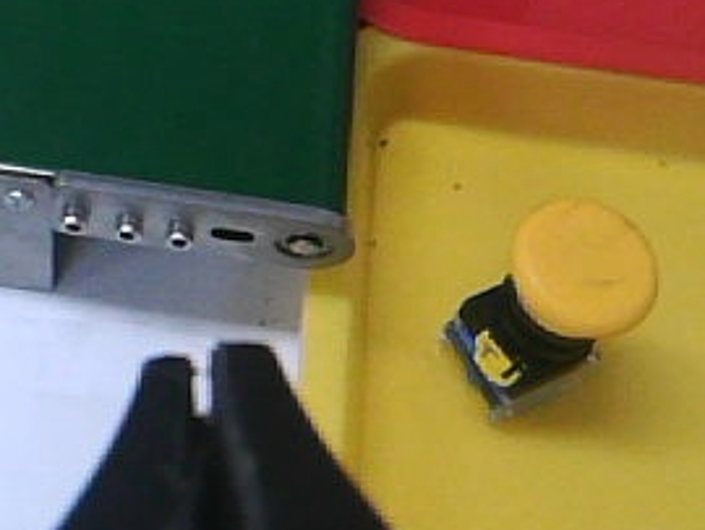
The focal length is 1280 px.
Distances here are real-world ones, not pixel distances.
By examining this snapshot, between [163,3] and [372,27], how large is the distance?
0.084 metres

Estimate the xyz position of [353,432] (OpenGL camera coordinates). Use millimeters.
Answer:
(0, -47, -378)

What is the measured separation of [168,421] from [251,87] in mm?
259

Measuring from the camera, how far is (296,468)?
0.307 ft

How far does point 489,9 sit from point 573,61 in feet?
0.172

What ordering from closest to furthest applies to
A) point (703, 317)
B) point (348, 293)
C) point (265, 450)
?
point (265, 450) < point (348, 293) < point (703, 317)

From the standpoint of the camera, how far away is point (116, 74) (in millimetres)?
344

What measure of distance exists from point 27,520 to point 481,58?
0.199 metres

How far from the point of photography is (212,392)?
107mm

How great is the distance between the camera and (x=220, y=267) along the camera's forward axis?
0.405 m

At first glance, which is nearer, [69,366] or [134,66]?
[134,66]

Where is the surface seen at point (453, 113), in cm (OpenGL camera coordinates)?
(3.4, 5.1, -43.6)

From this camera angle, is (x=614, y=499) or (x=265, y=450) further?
(x=614, y=499)

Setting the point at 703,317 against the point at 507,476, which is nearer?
the point at 507,476

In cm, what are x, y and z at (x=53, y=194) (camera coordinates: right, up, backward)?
(-7.8, 1.8, -33.2)

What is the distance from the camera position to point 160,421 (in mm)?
100

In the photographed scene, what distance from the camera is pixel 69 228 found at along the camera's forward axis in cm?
33.9

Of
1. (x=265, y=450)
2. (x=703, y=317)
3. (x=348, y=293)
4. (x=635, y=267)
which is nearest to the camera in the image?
(x=265, y=450)

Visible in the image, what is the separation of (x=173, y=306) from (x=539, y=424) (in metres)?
0.114

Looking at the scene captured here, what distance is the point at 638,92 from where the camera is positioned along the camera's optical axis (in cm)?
42.8

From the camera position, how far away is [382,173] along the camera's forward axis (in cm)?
42.7

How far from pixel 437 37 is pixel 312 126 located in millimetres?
85

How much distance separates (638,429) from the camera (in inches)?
16.00
